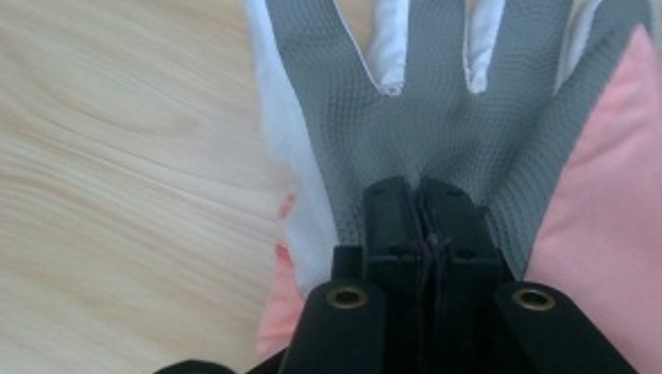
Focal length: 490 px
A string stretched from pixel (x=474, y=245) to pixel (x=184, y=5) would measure seventeen centimetres.
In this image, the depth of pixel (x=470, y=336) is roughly eight centimetres.
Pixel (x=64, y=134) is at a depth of eighteen centimetres.
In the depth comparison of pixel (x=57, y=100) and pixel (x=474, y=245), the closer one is pixel (x=474, y=245).
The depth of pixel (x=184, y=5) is twenty centimetres.
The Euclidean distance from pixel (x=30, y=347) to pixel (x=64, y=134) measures seven centimetres.
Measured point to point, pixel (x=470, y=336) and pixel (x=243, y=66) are fourteen centimetres apart.
